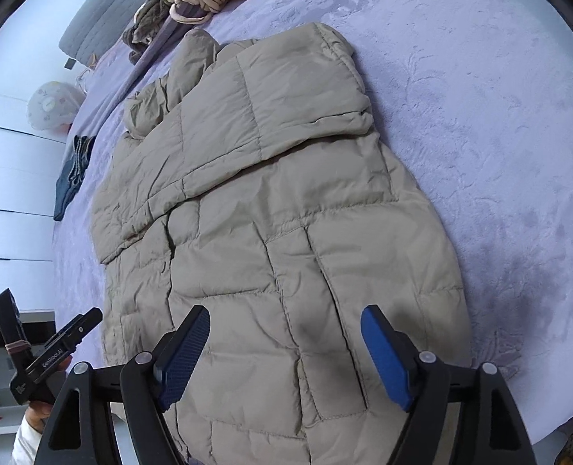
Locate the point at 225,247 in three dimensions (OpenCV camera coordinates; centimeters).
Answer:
(-5.5, 1.3, 21.2)

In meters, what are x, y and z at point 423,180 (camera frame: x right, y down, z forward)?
(0.112, -0.044, 0.170)

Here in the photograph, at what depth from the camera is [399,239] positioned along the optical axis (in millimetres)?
147

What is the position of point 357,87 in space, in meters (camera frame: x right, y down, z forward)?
(0.060, -0.123, 0.170)

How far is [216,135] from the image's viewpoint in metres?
0.217

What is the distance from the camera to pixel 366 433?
0.384 feet

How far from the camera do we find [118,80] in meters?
0.590

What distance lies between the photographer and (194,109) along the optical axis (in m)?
0.247

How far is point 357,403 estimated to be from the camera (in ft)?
0.427

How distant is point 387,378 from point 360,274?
0.288 ft

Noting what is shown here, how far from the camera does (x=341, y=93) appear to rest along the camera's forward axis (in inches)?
6.70

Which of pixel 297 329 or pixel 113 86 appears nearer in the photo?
pixel 297 329

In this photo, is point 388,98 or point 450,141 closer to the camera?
point 450,141

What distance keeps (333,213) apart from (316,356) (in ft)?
0.343

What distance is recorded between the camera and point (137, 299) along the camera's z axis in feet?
0.886

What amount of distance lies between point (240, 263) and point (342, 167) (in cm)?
11.4

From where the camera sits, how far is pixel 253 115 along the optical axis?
0.656ft

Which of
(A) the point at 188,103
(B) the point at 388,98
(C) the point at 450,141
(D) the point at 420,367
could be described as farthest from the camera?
(A) the point at 188,103

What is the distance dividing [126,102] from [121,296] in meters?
0.374

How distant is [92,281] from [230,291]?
0.521m

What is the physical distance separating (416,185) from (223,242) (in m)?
0.171

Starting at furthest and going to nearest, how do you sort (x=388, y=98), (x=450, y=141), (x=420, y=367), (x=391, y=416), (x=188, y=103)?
(x=188, y=103) → (x=388, y=98) → (x=450, y=141) → (x=391, y=416) → (x=420, y=367)
